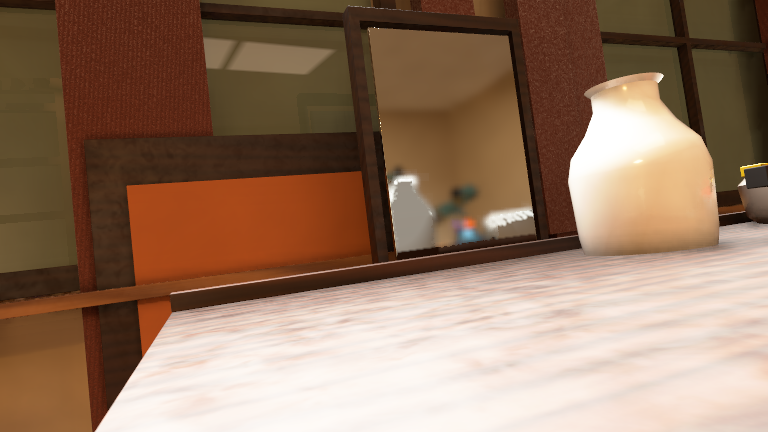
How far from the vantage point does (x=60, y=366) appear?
4.339 ft

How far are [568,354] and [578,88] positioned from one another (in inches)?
72.91

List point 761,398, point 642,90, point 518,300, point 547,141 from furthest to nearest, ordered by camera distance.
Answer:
1. point 547,141
2. point 642,90
3. point 518,300
4. point 761,398

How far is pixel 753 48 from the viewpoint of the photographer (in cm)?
243.0

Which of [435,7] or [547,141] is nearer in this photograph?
[435,7]

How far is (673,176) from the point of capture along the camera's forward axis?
722 mm

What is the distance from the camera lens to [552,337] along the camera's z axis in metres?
0.285

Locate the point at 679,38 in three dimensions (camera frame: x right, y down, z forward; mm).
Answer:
(1419, -852, 2213)

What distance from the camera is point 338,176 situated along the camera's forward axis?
4.693 ft

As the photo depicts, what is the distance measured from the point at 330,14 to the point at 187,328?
4.347ft

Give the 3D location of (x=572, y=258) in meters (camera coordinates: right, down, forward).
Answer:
(0.336, 0.076, 0.821)

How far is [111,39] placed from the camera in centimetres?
126.1

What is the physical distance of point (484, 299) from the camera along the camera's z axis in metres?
0.472

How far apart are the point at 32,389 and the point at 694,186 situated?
5.475 feet

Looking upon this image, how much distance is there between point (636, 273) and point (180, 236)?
111.1cm

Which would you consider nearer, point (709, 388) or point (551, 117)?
point (709, 388)

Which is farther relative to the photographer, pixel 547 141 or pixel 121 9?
pixel 547 141

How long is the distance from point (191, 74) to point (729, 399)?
4.680 ft

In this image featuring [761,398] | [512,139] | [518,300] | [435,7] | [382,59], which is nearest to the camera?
[761,398]

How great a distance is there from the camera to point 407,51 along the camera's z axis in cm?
128.2

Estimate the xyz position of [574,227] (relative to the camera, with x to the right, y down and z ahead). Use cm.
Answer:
(73.3, 4.4, 177.3)

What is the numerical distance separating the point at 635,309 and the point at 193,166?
1213 mm

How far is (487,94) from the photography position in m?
1.366
